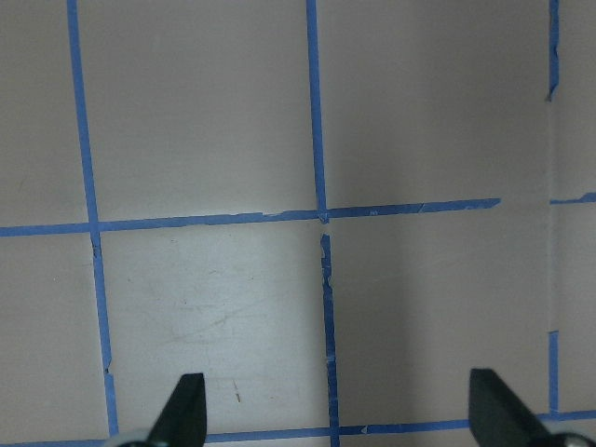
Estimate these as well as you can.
Please tell me the depth of the spot at (x=115, y=129) as seen from the camera. Report lengths in inches. Leave out the unit. Answer: 17.5
Please tell me the depth of the spot at (x=139, y=130) as seen from the camera. Report lengths in inches. Leave out the unit. Answer: 17.5
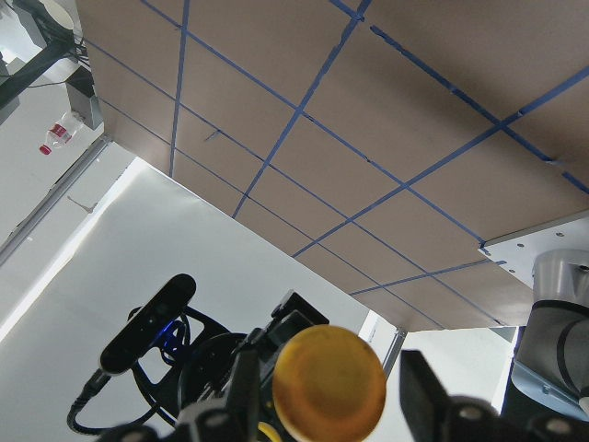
Please tell me the depth of the spot at (x=460, y=249) as seen from the camera. Report lengths in inches. Leave out the unit. Answer: 34.7
Please tell me the depth of the spot at (x=229, y=16) as seen from the camera. Report lengths in inches. Leave out the unit. Answer: 25.7
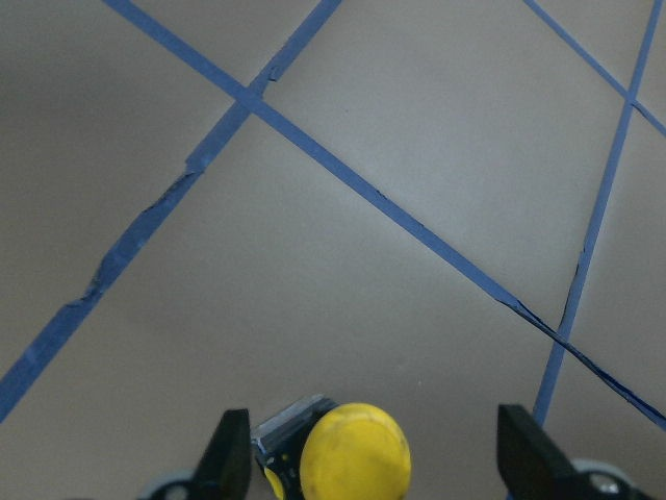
Please tell me the depth of the spot at (x=581, y=459) as seen from the camera. Report lengths in inches. Leave out the unit. Answer: 11.4
Please tell me the depth of the spot at (x=533, y=342) as seen from the camera. Report lengths in inches. Leave out the unit. Answer: 11.7
